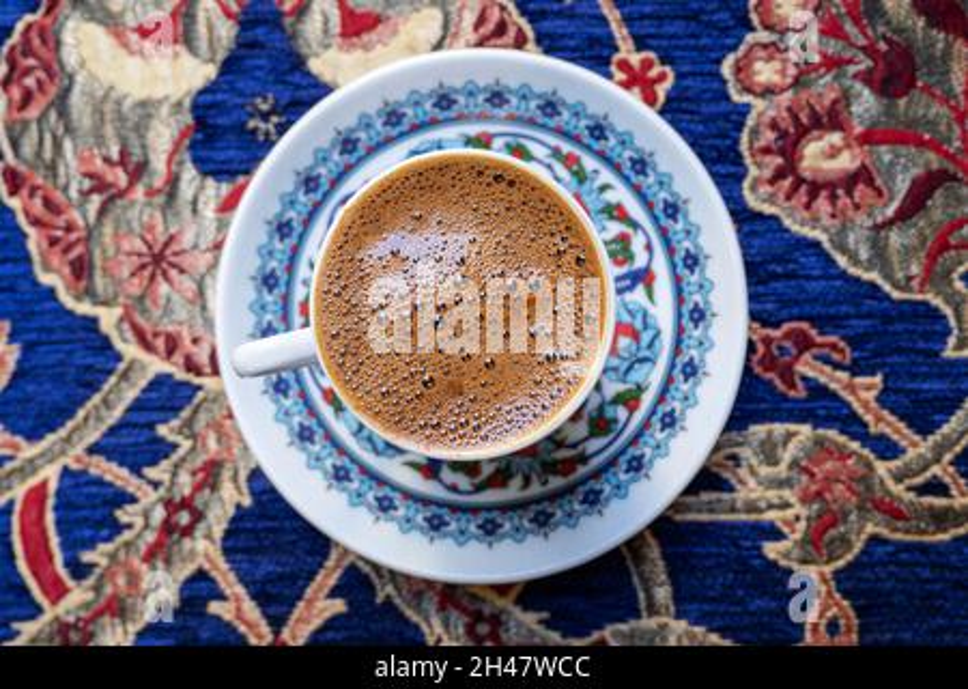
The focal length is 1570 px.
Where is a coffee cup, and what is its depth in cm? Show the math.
Position in the image: (528, 408)
Opposite edges: (231, 356), (614, 296)
Size in pixels = √((614 - 231)² + (356 - 296)²) = 388 px
Real size ≈ 8.3 cm
Distance from the camera = focal length · real size / size in pixels = 1570 · 8.3 / 388 = 33.6 cm
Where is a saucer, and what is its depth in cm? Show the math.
Position in the image: (637, 373)
Opposite edges: (478, 580), (517, 54)
Size in pixels = √((517 - 478)² + (580 - 54)²) = 527 px
Real size ≈ 12.0 cm
Distance from the camera = focal length · real size / size in pixels = 1570 · 12.0 / 527 = 35.7 cm
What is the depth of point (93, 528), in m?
0.40
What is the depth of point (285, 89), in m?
0.40
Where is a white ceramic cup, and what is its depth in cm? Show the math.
Position in the image: (308, 343)
Opposite edges: (231, 360), (614, 296)
Size in pixels = √((614 - 231)² + (360 - 296)²) = 388 px
Real size ≈ 8.1 cm
Distance from the camera = focal length · real size / size in pixels = 1570 · 8.1 / 388 = 32.8 cm
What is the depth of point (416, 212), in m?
0.34
